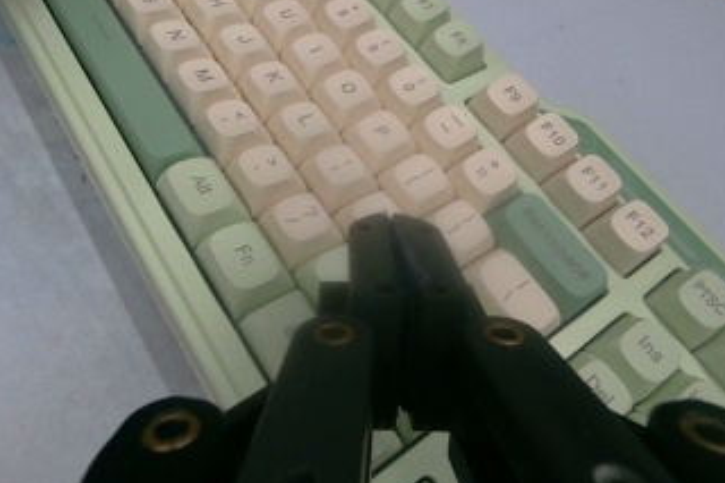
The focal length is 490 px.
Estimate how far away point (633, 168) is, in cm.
16.7
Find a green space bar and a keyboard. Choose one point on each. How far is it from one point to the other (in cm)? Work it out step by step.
Green space bar: at (159, 137), depth ~ 13.6 cm
Keyboard: at (286, 103), depth ~ 15.0 cm
Difference in the image plane ~ 3.6 cm
Depth difference = 15.0 - 13.6 = 1.4 cm
Total distance = sqrt(difference in the image plane**2 + depth difference**2) = sqrt(3.6**2 + 1.4**2) = 3.9 cm
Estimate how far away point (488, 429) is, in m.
0.066
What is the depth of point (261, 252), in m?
0.125
